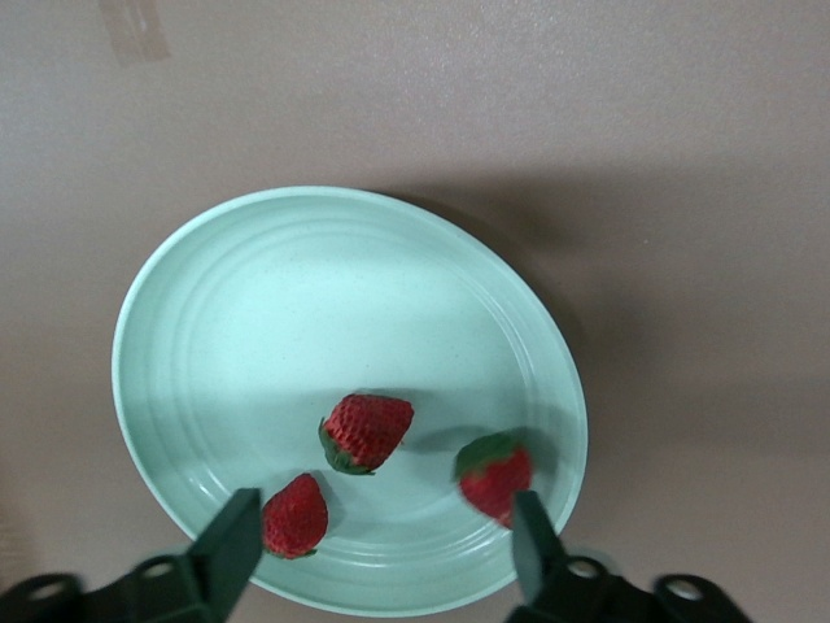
Give the distance from the end effector fingertips to the plate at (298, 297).
A: 9.3 cm B: 16.2 cm C: 5.3 cm
A
How far is the red strawberry at (367, 425) displaced sideways from the gripper fingers?
1.0 cm to the left
How far ahead, along the approach direction, is the red strawberry at (367, 425) from the gripper fingers?
A: 6.8 cm B: 13.6 cm C: 3.4 cm
C
